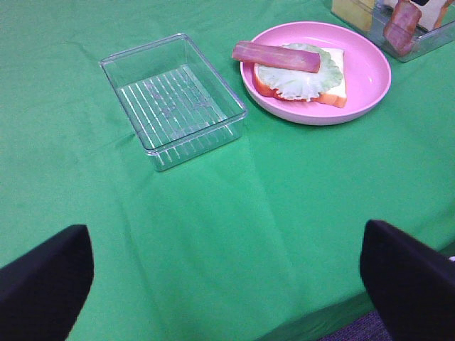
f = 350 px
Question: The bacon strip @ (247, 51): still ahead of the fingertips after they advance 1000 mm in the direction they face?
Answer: no

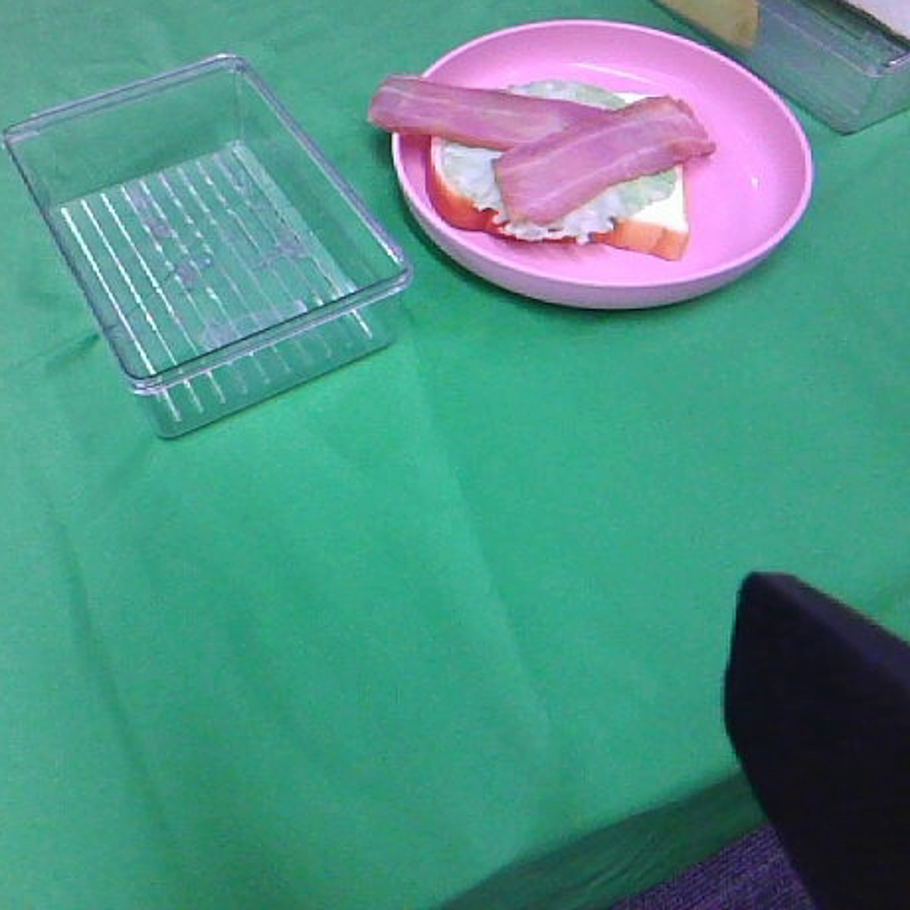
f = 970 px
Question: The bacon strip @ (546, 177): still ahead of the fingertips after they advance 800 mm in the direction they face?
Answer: no

